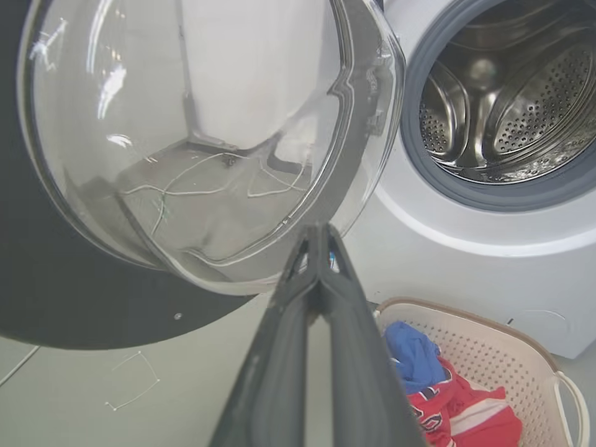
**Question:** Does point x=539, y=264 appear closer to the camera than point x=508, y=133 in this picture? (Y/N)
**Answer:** Y.

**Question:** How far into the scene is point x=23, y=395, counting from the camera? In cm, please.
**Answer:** 54.8 cm.

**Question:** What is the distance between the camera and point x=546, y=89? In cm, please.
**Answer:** 67.2 cm.

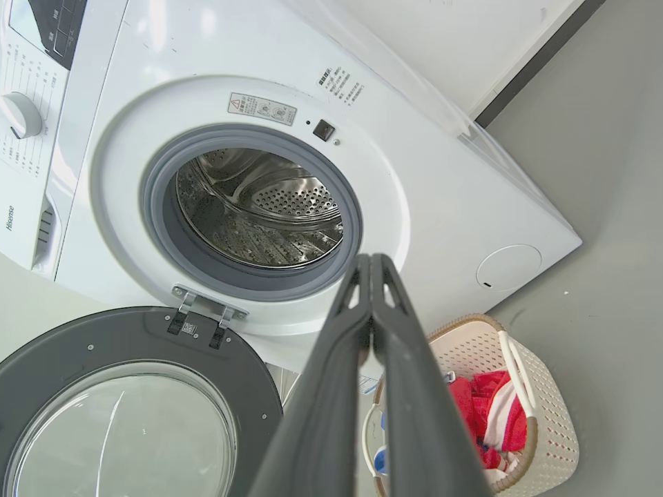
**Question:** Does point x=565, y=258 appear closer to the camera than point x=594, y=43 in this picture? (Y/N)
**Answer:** Y.

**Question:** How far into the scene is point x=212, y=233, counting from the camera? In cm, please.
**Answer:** 72.8 cm.

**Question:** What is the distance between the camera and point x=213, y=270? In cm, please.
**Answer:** 65.8 cm.

